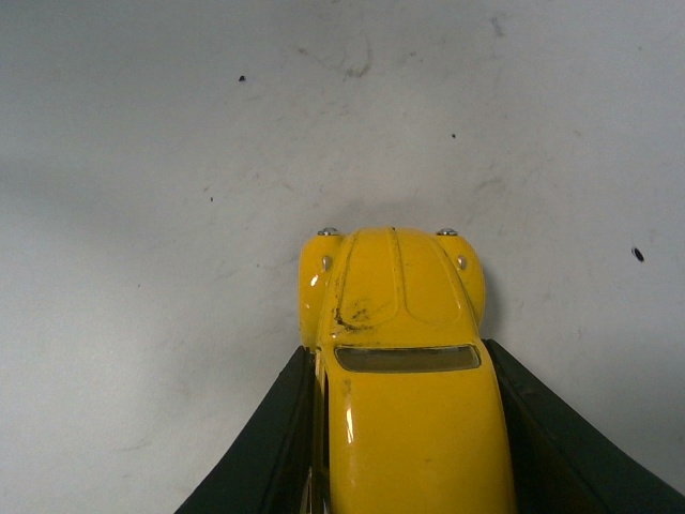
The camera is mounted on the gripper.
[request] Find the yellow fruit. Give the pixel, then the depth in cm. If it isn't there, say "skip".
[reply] skip
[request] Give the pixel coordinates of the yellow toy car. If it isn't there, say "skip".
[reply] (412, 429)
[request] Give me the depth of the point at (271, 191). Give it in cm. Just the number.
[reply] 13.4
